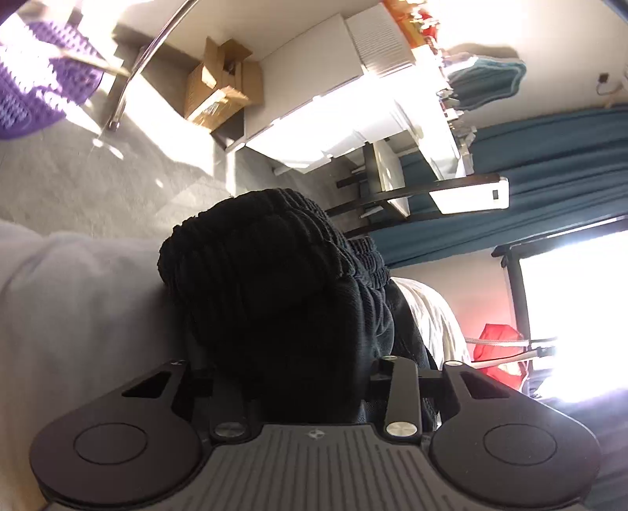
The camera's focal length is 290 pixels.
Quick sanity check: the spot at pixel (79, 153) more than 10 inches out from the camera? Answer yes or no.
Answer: Yes
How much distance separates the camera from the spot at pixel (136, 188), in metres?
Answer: 0.771 metres
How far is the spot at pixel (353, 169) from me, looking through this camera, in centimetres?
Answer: 200.9 centimetres
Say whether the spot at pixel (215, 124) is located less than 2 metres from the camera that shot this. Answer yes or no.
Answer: Yes
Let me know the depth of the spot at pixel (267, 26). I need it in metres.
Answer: 0.849 metres
